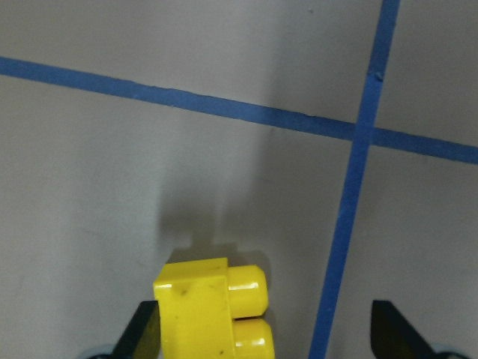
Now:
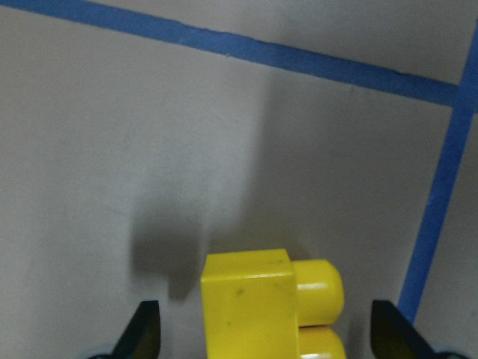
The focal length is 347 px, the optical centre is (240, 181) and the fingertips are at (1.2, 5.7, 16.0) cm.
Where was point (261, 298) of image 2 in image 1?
[201, 297]
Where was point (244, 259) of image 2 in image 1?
[191, 267]
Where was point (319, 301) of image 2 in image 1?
[249, 298]
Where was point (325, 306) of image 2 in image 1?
[253, 301]
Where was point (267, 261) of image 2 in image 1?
[208, 268]
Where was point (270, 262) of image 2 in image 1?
[209, 268]
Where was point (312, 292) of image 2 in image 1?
[242, 291]
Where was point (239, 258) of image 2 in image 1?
[187, 266]
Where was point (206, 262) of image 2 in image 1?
[161, 270]
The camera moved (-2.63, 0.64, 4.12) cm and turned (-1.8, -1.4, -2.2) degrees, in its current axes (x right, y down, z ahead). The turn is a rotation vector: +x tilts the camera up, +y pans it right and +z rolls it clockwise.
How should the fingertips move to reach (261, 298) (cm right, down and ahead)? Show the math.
Same point in image 1: (201, 297)
Lens distortion: small
Without the rotation = (201, 297) rotated by (1.8, 1.4, 2.2) degrees = (206, 283)
Disparity in x = 206 − 261 = -55 px
Pixels from centre = 206 − 240 = -34 px
Depth = (focal length × move right − pixels from centre × move ahead) / disparity = (347 × (-2.63) − (-34) × 4.12) / (-55) = (-912.61 − (-140.08)) / (-55) = -772.53 / (-55) = 14.0 cm
Right of the camera = (x − centre x) × depth / focal length = (261 − 240) × 14.0 / 347 = 0.8 cm
Down from the camera = (y − centre y) × depth / focal length = (298 − 181) × 14.0 / 347 = 4.7 cm
From the fingertips = (right, down, depth) − fingertips = (0.8, 4.7, 14.0) − (1.2, 5.7, 16.0) = (-0.4, -1.0, -2.0) cm
Between the fingers? maybe
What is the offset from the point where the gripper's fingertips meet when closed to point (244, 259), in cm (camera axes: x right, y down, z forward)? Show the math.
Same point in image 1: (191, 267)
Lens distortion: small
Without the rotation = (191, 267) rotated by (1.8, 1.4, 2.2) degrees = (197, 254)
Disparity in x = 197 − 244 = -47 px
Pixels from centre = 197 − 240 = -43 px
Depth = (focal length × move right − pixels from centre × move ahead) / disparity = (347 × (-2.63) − (-43) × 4.12) / (-47) = (-912.61 − (-177.16)) / (-47) = -735.45 / (-47) = 15.6 cm
Right of the camera = (x − centre x) × depth / focal length = (244 − 240) × 15.6 / 347 = 0.2 cm
Down from the camera = (y − centre y) × depth / focal length = (259 − 181) × 15.6 / 347 = 3.5 cm
From the fingertips = (right, down, depth) − fingertips = (0.2, 3.5, 15.6) − (1.2, 5.7, 16.0) = (-1.0, -2.2, -0.4) cm
Between the fingers? no
